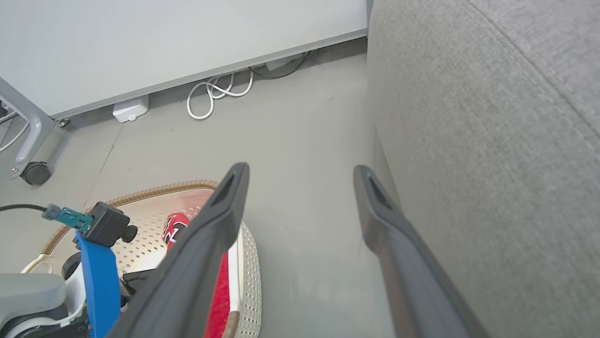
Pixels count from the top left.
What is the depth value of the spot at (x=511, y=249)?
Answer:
Approx. 124 millimeters.
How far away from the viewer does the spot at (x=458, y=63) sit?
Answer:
Approx. 162 millimeters.
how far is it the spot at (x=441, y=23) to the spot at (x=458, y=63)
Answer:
Approx. 41 millimeters.
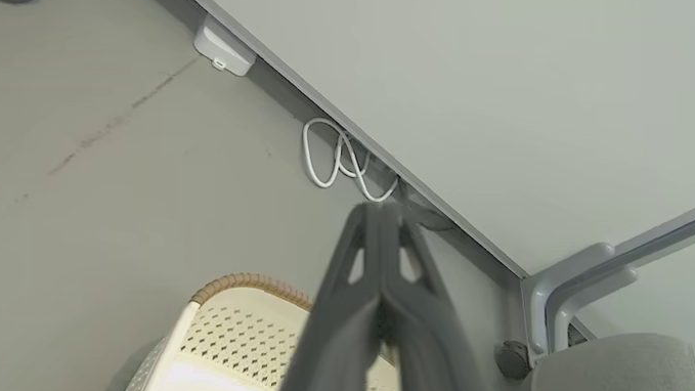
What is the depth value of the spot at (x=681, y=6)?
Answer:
Approx. 594 millimeters.
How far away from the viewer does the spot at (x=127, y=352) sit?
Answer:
Approx. 511 millimeters.
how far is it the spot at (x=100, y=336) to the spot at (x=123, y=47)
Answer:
Approx. 401 millimeters.
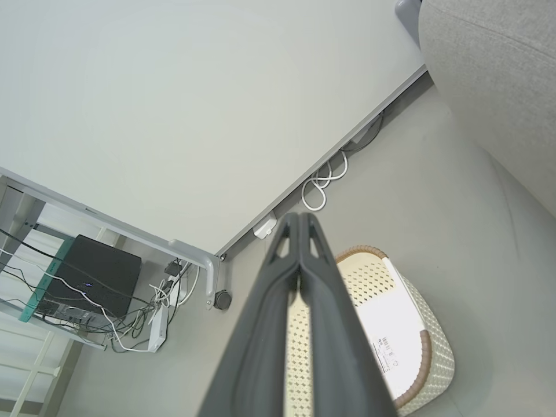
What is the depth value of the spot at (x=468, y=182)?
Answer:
Approx. 520 millimeters.
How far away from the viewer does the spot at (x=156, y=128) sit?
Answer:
Approx. 732 millimeters.
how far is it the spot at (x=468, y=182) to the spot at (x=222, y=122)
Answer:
Approx. 583 millimeters.
